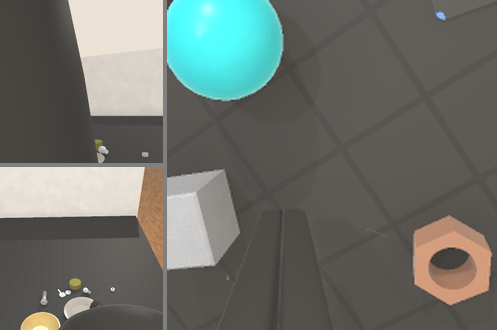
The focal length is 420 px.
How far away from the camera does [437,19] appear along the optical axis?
0.478ft

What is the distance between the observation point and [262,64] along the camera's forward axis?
129mm

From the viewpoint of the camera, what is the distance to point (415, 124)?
0.157 metres

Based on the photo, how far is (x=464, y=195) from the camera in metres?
0.163

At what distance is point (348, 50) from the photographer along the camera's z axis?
0.501 feet

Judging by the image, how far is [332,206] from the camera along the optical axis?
6.76 inches

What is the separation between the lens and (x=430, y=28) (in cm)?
14.7
